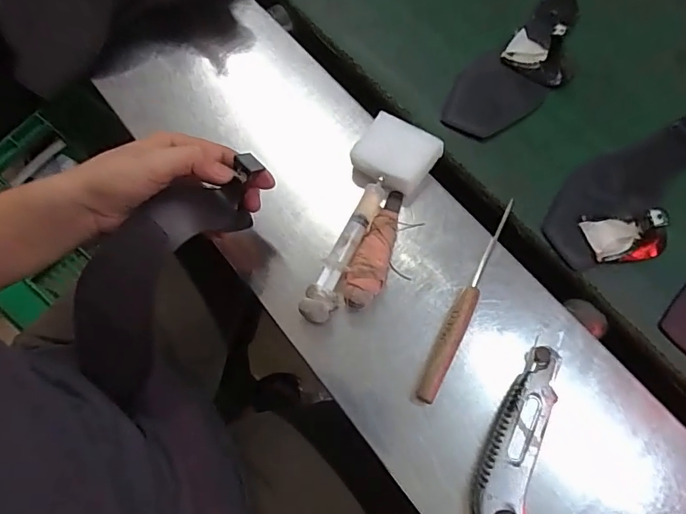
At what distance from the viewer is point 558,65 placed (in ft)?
1.550

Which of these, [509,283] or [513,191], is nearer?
[509,283]

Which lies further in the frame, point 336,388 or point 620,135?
point 620,135

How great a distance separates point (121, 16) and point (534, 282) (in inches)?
20.03

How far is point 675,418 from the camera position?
0.365 m

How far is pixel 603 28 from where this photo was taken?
51.9 cm

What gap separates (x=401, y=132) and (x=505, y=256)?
14.5cm

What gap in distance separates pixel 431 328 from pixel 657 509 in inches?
8.13

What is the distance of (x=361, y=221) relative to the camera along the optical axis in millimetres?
403

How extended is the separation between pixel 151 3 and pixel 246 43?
0.108m

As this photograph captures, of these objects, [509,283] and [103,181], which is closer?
[103,181]

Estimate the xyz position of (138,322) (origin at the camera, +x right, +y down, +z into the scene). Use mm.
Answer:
(-156, 50, 355)

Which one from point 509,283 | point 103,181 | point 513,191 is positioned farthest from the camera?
point 513,191

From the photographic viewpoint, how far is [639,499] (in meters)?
0.344

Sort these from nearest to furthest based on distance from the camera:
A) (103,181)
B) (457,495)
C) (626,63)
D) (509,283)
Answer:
(103,181), (457,495), (509,283), (626,63)

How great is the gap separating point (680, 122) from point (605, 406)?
11.72 inches

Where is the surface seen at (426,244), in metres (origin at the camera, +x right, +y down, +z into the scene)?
(0.075, -0.011, 0.415)

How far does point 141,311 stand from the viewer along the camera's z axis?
13.86 inches

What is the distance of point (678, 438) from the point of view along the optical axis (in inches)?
14.14

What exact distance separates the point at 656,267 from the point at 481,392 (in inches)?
8.00

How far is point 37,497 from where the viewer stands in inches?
9.23

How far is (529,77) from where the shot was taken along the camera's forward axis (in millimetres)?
490

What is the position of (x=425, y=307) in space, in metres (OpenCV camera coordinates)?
(0.069, 0.043, 0.393)
